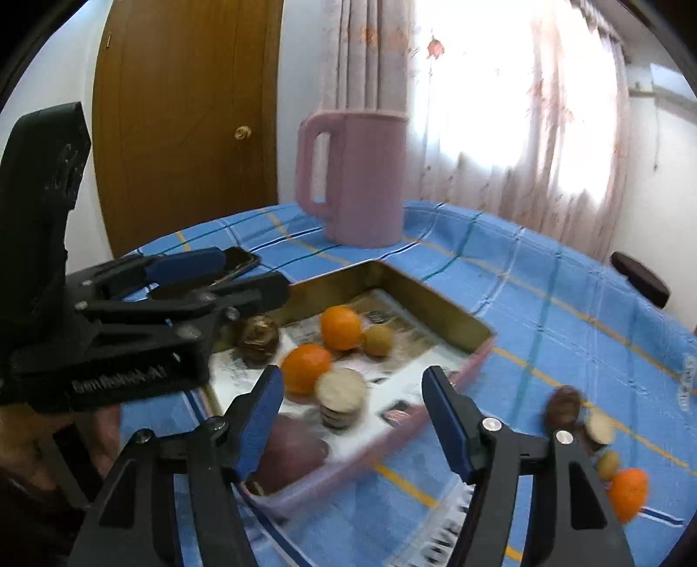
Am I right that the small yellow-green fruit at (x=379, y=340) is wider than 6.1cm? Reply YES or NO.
NO.
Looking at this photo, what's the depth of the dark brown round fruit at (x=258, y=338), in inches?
About 7.9in.
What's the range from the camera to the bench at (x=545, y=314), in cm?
Maybe 27.5cm.
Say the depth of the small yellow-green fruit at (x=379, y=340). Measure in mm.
The camera is 215mm from the small yellow-green fruit at (x=379, y=340).
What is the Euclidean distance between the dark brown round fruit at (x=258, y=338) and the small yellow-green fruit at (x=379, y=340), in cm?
9.7cm or so.
